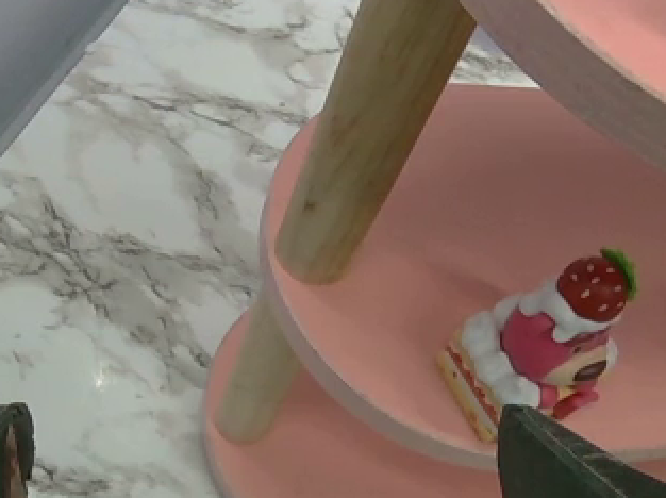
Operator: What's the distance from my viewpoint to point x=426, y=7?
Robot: 21.1 cm.
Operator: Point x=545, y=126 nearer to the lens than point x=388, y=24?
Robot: Nope.
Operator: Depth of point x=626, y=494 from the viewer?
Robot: 9.8 cm.
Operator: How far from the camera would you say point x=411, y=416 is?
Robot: 29.1 cm.
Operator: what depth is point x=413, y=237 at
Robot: 33.6 cm.
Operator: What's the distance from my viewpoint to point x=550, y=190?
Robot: 37.2 cm.
